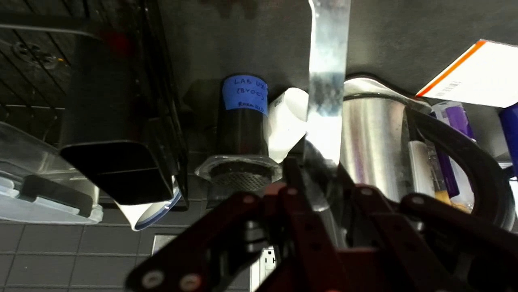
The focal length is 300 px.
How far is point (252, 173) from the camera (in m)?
0.31
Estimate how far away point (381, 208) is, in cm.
11.4
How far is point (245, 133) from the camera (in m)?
0.33
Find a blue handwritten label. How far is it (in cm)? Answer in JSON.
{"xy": [245, 89], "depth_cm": 35.2}
